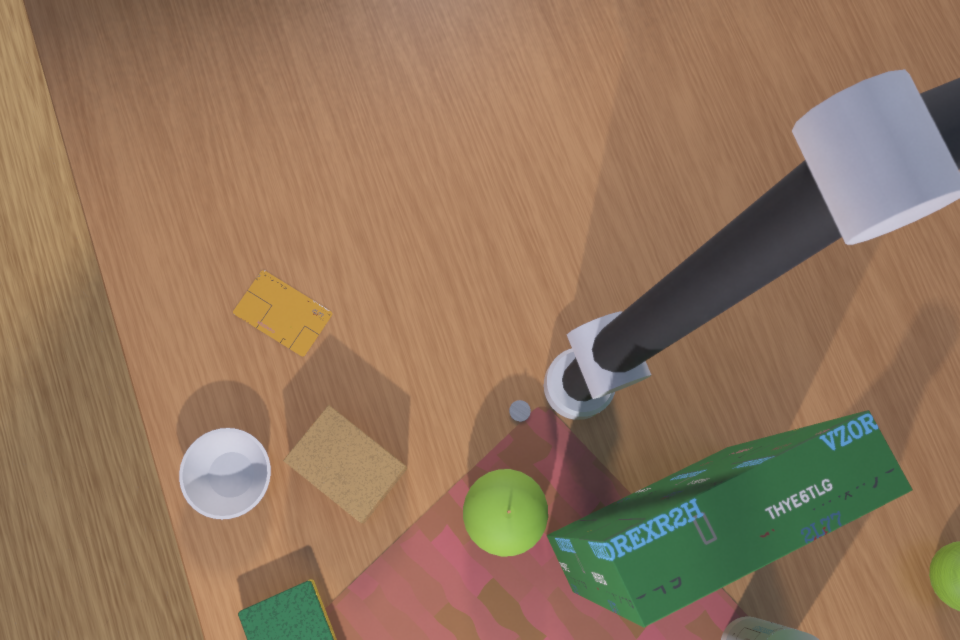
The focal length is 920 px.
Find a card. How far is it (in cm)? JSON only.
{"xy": [282, 313], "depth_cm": 92.5}
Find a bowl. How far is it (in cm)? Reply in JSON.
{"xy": [224, 473], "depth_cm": 88.5}
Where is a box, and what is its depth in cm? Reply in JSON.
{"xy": [345, 464], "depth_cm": 85.2}
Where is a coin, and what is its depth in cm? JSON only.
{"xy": [519, 410], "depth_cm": 91.3}
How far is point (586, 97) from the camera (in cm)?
99.3
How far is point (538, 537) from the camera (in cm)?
83.8
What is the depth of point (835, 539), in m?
0.903
